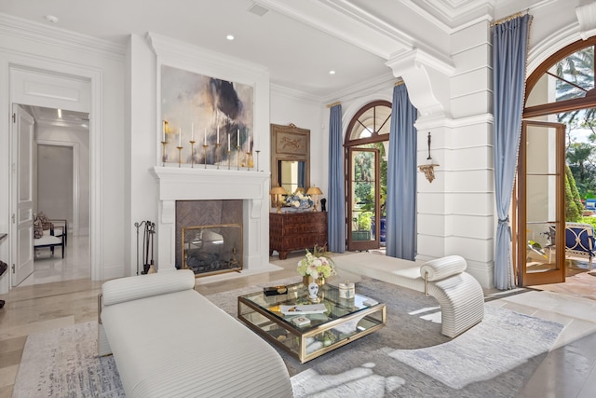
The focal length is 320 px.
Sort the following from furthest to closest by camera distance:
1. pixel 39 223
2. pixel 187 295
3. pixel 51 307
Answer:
pixel 39 223
pixel 51 307
pixel 187 295

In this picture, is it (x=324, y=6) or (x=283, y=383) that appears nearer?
(x=283, y=383)

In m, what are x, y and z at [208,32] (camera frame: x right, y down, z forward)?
(-1.17, -2.17, 4.17)

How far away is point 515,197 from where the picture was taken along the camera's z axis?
13.7ft

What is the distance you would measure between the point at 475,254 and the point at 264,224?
313cm

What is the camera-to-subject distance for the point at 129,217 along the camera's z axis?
4.34 meters

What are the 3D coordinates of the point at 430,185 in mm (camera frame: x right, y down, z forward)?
(1851, -182, 4480)

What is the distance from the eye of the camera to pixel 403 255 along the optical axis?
5359 mm

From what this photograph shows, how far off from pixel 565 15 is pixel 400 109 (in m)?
2.23

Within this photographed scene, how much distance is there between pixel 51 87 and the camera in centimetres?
436

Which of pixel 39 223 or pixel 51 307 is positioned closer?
pixel 51 307

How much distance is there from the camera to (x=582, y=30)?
11.2 feet

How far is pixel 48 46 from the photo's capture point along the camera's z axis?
4.12 m

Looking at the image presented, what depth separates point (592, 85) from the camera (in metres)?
3.60

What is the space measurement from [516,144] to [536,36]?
130 centimetres

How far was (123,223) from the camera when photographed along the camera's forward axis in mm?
4676

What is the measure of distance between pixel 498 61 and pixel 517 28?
38 cm

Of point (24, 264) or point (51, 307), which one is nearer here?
point (51, 307)

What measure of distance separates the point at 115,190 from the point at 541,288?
5.88 metres

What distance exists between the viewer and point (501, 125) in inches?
157

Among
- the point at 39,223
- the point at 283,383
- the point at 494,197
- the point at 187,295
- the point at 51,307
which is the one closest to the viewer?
the point at 283,383

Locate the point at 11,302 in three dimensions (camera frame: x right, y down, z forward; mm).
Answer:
(-3212, 1159, 3602)

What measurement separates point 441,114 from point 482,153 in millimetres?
726
